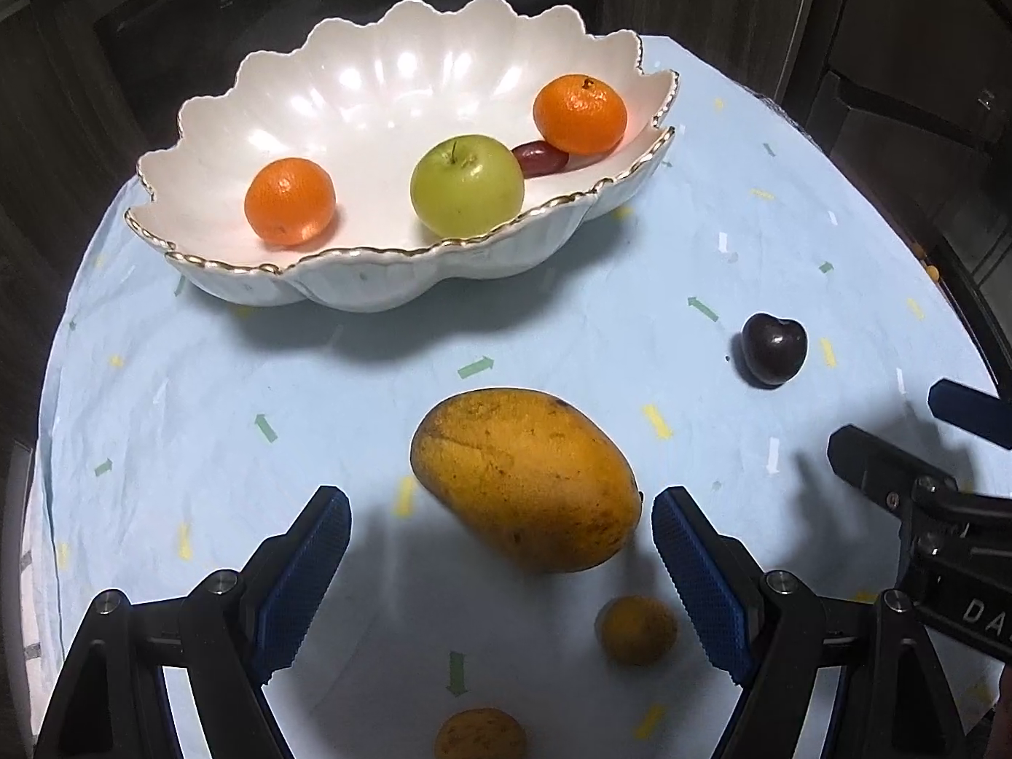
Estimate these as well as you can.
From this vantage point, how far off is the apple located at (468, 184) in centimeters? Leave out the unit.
16.4
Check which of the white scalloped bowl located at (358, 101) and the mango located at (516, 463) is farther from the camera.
white scalloped bowl
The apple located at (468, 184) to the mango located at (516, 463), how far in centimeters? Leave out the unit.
10.8
